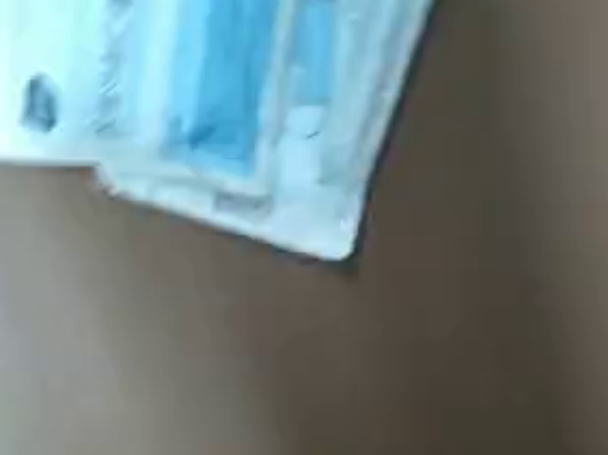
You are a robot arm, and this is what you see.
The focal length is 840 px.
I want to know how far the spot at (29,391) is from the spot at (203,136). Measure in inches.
Roughly 6.7 inches.
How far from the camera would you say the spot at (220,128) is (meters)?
Roughly 0.455 meters.
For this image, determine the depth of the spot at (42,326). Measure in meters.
Roughly 0.471 meters.
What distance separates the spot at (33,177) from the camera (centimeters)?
Roughly 45.8 centimeters.
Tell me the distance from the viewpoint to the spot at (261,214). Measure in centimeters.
Roughly 48.1 centimeters.
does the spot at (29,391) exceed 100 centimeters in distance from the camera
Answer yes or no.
No.
